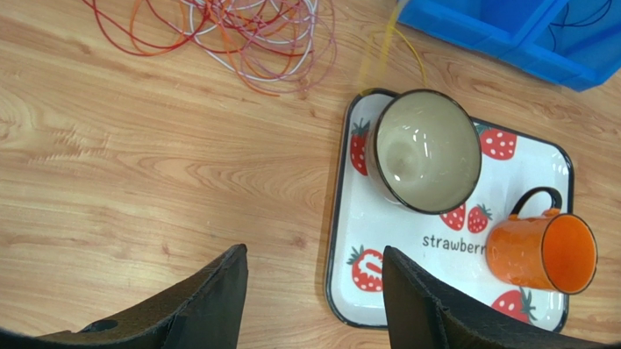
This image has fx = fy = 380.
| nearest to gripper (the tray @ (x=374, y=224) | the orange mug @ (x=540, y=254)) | The tray |
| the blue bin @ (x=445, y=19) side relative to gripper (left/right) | Right |
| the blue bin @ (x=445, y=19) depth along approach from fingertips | 0.36 m |
